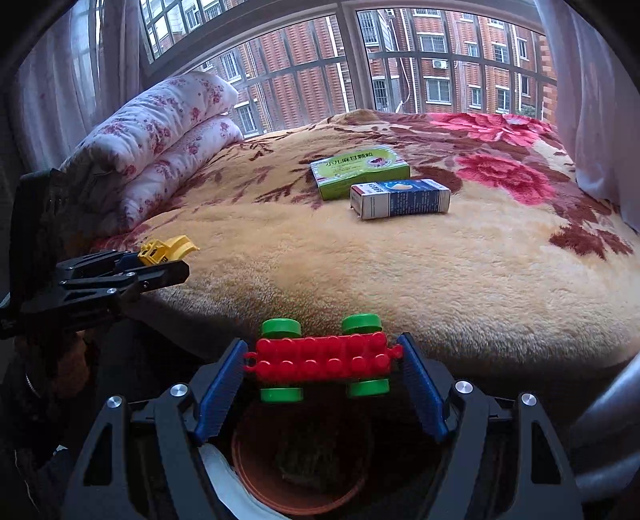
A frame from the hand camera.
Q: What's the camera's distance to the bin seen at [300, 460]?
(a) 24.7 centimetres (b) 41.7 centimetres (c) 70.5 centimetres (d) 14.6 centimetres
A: b
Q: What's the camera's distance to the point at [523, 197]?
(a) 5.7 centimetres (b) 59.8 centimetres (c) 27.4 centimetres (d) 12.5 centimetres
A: c
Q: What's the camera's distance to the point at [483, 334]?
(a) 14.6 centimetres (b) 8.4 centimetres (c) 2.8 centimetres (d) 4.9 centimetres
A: a
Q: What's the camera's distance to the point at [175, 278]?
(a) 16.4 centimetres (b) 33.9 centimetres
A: a
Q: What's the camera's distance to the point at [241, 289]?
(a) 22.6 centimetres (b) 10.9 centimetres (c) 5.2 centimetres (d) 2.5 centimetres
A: a
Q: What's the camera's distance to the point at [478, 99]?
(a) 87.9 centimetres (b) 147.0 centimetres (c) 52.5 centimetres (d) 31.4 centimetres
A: c
